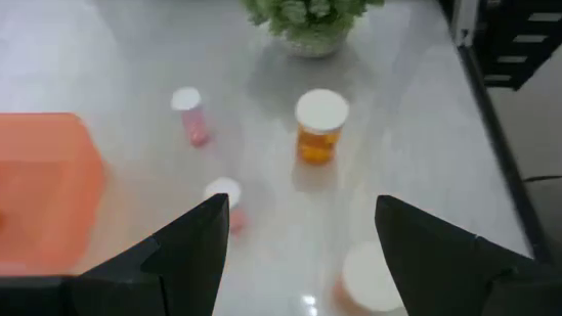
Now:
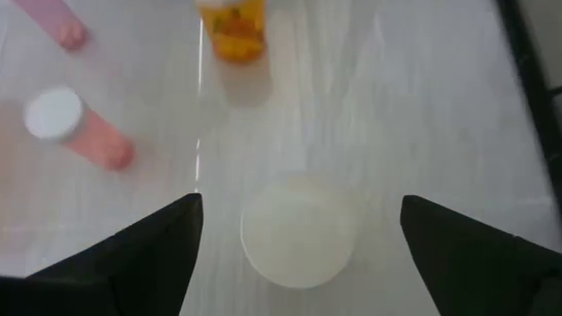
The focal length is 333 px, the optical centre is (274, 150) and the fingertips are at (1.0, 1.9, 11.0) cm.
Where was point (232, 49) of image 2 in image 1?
[312, 155]
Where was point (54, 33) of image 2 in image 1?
[189, 136]
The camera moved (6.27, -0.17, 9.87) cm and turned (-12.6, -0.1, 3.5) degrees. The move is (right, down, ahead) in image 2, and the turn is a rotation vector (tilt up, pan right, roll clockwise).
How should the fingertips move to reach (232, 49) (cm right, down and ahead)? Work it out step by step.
Same point in image 1: (312, 155)
Lens distortion: small
With the camera's turn undone = (312, 155) rotated by (12.6, 0.1, -3.5) degrees = (311, 78)
Disparity in x = 311 − 232 = 79 px
Pixels from centre = 311 − 274 = 37 px
Depth = (focal length × move right − pixels from centre × move ahead) / disparity = (333 × 6.27 − 37 × 9.87) / 79 = (2087.91 − 365.19) / 79 = 1722.72 / 79 = 21.8 cm
Right of the camera = (x − centre x) × depth / focal length = (232 − 274) × 21.8 / 333 = -2.7 cm
Down from the camera = (y − centre y) × depth / focal length = (49 − 150) × 21.8 / 333 = -6.6 cm
Offset = (right, down, depth) − fingertips = (-2.7, -6.6, 21.8) − (1.0, 1.9, 11.0) = (-3.7, -8.5, 10.8) cm
Between the fingers? no
